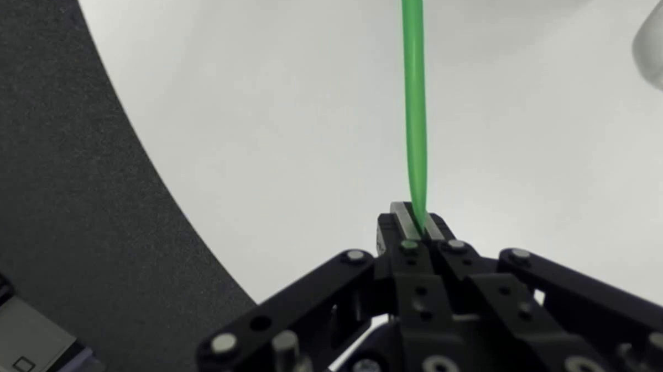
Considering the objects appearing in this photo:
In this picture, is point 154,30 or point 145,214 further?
point 145,214

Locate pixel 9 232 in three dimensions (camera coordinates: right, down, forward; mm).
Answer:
(-1680, 241, 1992)

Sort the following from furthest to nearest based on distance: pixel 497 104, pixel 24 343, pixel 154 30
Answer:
pixel 24 343 → pixel 154 30 → pixel 497 104

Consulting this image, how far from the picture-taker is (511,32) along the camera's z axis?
0.775 ft

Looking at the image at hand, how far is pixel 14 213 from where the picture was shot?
6.162 ft

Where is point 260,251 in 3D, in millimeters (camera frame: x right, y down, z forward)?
(-77, 72, 417)

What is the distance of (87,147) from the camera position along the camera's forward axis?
1474 millimetres

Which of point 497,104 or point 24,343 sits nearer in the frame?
point 497,104

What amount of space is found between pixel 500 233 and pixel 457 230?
0.034 m

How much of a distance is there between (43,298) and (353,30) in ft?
9.120

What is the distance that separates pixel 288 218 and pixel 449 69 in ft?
0.672

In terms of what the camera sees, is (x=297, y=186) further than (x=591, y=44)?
Yes

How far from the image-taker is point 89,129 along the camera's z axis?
141.7 cm

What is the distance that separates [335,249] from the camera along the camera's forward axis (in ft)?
1.247

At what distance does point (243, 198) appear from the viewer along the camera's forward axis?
38.1cm

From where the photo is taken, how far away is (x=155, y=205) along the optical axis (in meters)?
1.539

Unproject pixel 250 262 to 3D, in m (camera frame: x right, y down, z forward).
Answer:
(-0.092, 0.088, 0.432)

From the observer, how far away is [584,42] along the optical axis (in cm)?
22.7

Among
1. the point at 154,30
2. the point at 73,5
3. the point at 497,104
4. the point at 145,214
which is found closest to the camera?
the point at 497,104

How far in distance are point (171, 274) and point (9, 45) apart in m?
1.074

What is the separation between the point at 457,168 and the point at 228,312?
1.753 meters

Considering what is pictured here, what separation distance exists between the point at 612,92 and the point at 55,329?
3013 millimetres

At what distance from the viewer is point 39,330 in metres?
2.325
